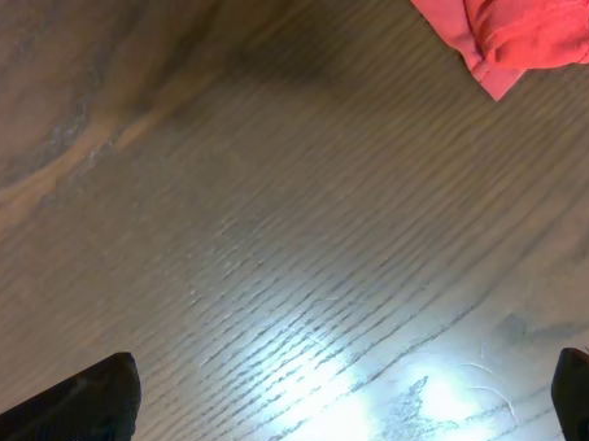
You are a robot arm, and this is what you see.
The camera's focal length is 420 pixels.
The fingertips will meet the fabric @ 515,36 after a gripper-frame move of 7.6 centimetres to the right, 7.3 centimetres up and 13.2 centimetres forward.
